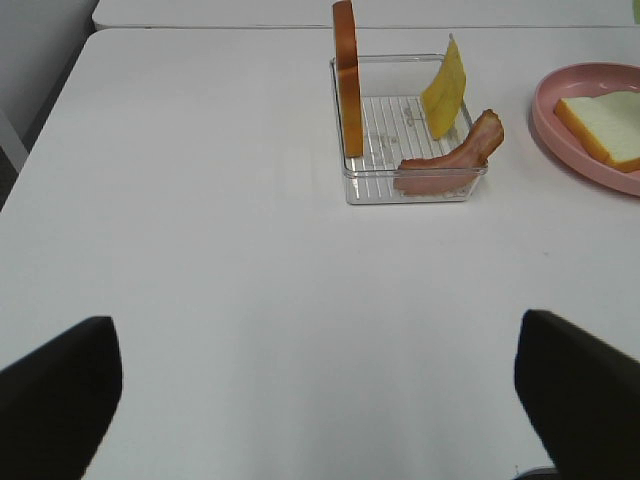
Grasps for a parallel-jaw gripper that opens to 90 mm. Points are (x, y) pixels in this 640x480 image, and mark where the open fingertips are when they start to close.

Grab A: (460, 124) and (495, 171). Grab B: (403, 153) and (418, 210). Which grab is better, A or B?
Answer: B

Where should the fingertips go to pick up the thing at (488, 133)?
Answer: [[410, 154], [423, 208]]

